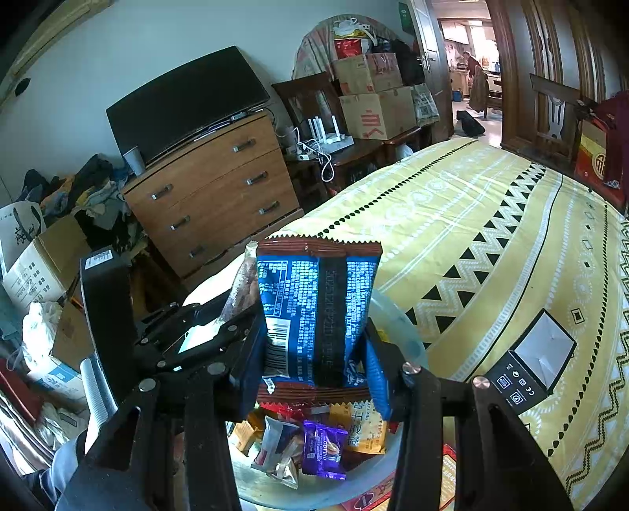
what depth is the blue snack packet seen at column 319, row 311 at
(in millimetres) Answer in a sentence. The depth of the blue snack packet seen at column 319, row 311 is 99 millimetres.
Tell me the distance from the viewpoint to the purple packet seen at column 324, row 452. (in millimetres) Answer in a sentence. The distance from the camera to the purple packet seen at column 324, row 452 is 193 millimetres.
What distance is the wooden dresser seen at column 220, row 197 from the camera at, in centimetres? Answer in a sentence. The estimated depth of the wooden dresser seen at column 220, row 197 from the camera is 104 centimetres.
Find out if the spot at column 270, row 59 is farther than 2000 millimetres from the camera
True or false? False
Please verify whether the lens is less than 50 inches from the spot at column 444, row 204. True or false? True
